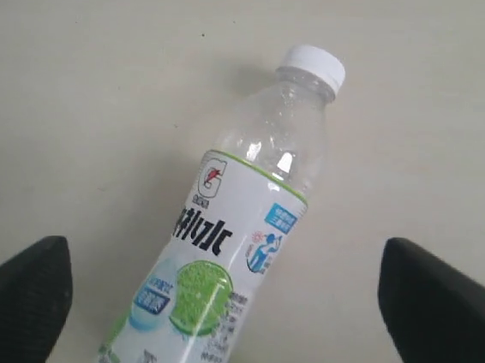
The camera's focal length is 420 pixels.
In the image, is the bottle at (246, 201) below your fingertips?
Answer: no
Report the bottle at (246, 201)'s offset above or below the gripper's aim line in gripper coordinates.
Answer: down 0.034 metres
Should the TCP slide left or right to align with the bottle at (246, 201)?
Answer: right
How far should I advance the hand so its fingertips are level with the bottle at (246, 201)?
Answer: 0.103 metres
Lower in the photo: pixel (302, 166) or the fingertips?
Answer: the fingertips
